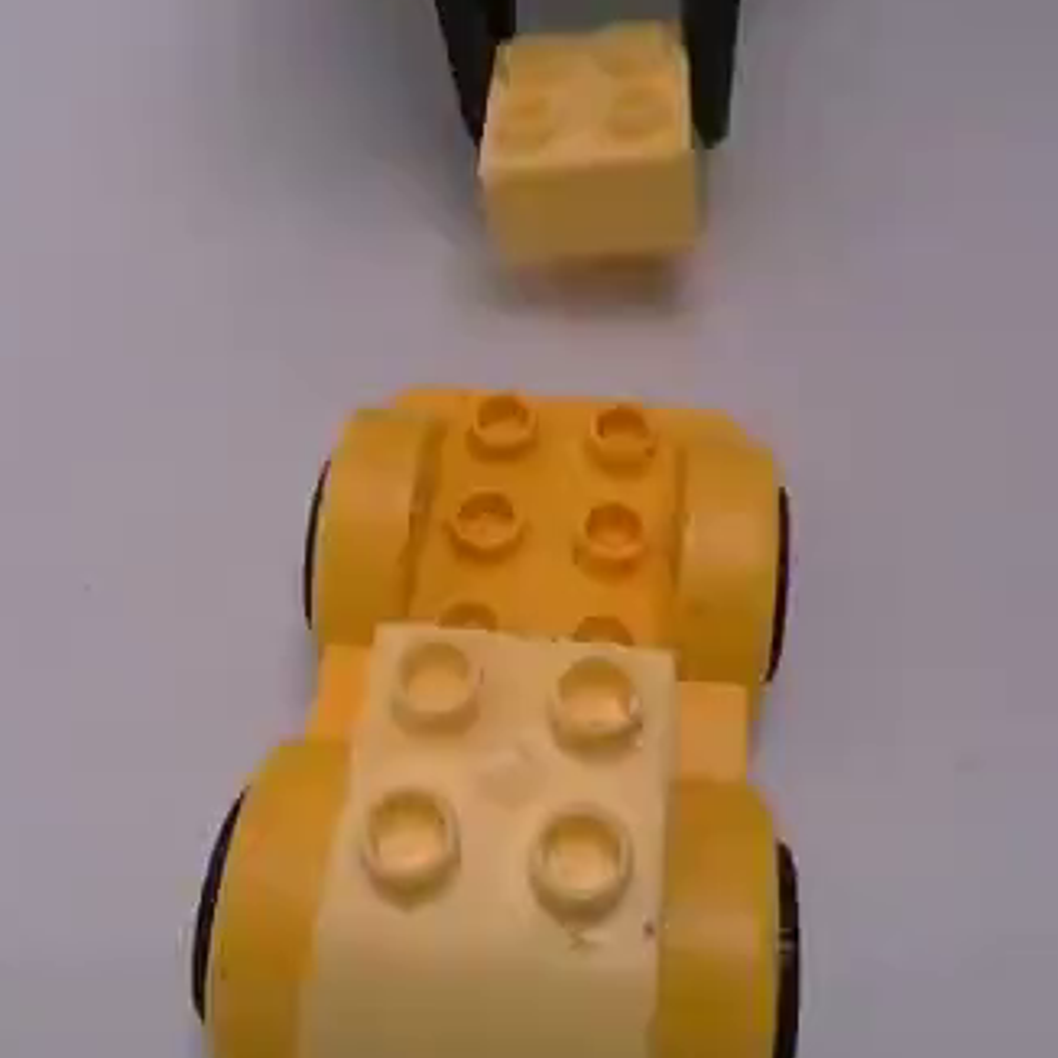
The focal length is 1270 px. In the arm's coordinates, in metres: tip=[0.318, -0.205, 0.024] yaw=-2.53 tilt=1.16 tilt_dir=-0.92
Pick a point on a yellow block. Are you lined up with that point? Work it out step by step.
Yellow block: at (592, 173)
Going straight down, the gripper lands at: (546, 989)
Offset right in the image ≈ 0.009 m
Offset up in the image ≈ 0.119 m
Image right, in the arm's axes = (cos(yaw), sin(yaw)) = (cos(-2.53), sin(-2.53)) = (-0.819, -0.574)
Image up, in the arm's axes = (-sin(yaw), cos(yaw)) = (0.574, -0.819)
Move = offset right · image right + offset up · image up = 0.009 · (-0.819, -0.574) + 0.119 · (0.574, -0.819) = (0.061, -0.103) m
Goal = tip + move = (0.318, -0.205) + (0.061, -0.103) = (0.379, -0.308) m
Length of the move = √(0.061² + (-0.103)²) = 0.120 m
Lined up (within 0.02 m)? 0.120 ≥ 0.02, so no
